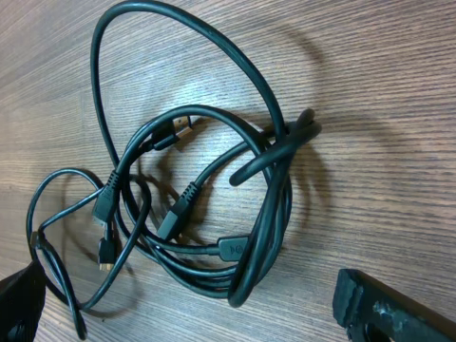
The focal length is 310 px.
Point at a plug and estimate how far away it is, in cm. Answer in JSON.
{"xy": [173, 224], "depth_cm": 21.3}
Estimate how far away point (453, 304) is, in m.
0.135
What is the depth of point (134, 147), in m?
0.203
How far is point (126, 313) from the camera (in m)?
0.267
